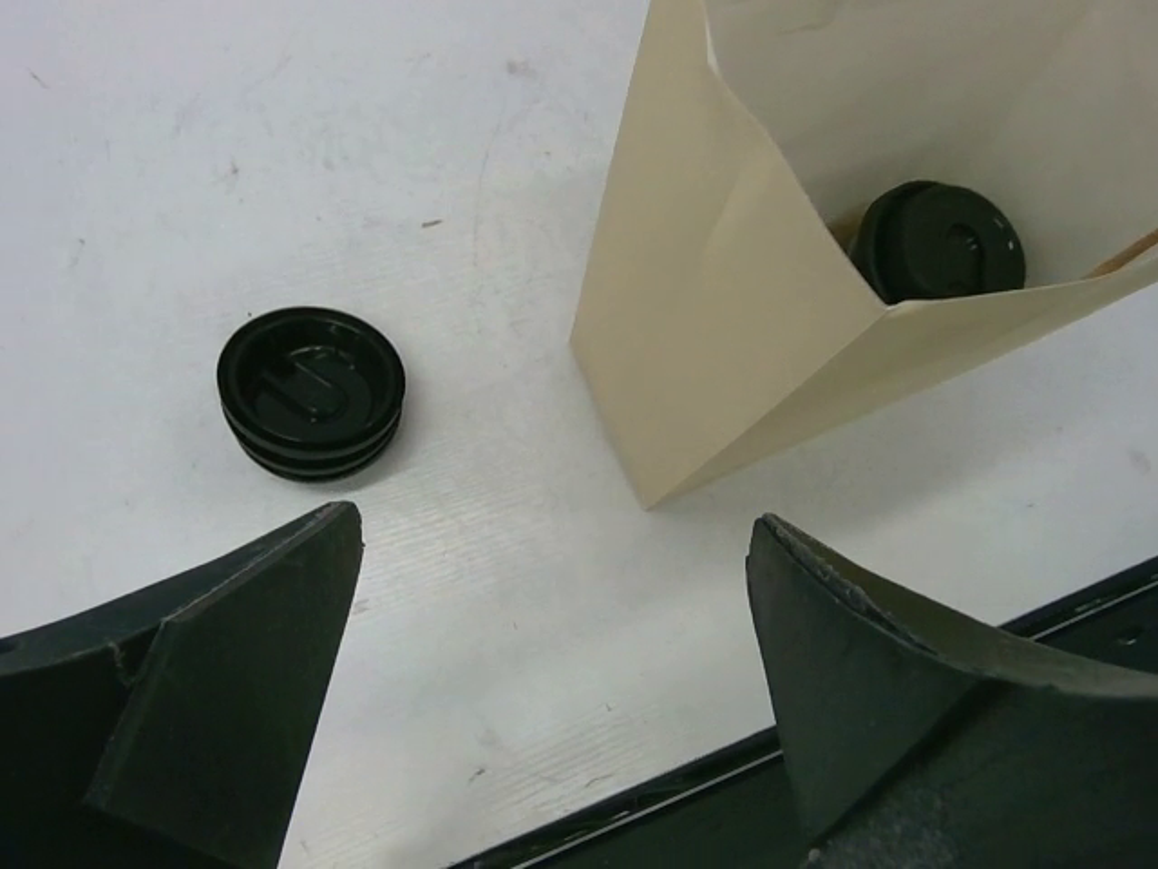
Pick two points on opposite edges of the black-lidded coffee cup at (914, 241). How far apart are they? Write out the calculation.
Real span: about 8.3 cm
Opposite edges: (852, 246), (1016, 233)
Apparent span = sqrt((1016 - 852)^2 + (246 - 233)^2) = 165 px
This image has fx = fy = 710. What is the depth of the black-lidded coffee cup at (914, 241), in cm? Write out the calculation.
Depth = focal length * real span / apparent span = 710 * 8.3 / 165 = 35.7 cm
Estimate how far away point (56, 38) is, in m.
0.440
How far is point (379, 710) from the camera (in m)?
0.371
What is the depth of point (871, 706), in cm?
8.6
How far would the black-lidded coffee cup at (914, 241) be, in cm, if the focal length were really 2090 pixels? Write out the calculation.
Depth = focal length * real span / apparent span = 2090 * 8.3 / 165 = 105.1 cm
